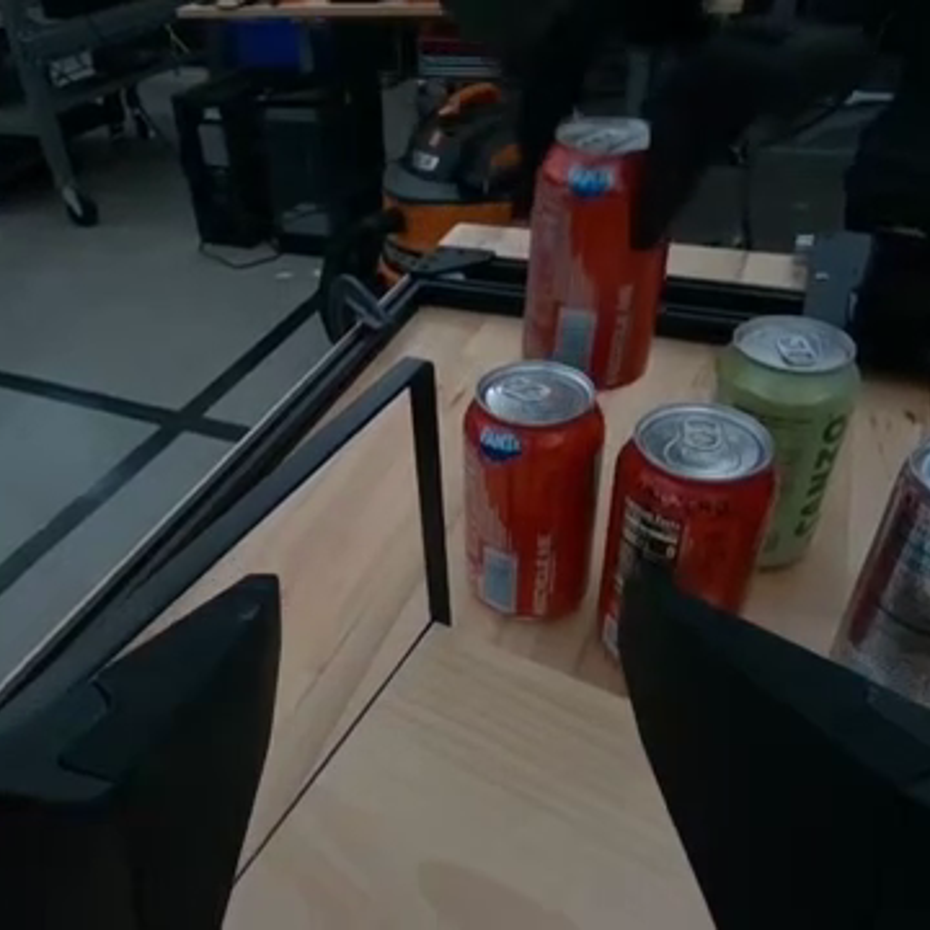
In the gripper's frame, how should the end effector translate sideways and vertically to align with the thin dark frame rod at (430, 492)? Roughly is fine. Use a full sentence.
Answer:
The alignment correction needed for the thin dark frame rod at (430, 492) in the gripper's frame is 0.01m right and 0.07m down.
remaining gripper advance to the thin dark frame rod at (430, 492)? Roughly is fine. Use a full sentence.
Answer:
The along-axis distance from the fingertips to the thin dark frame rod at (430, 492) works out to 0.22m.
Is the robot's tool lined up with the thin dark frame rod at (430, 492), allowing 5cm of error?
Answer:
no
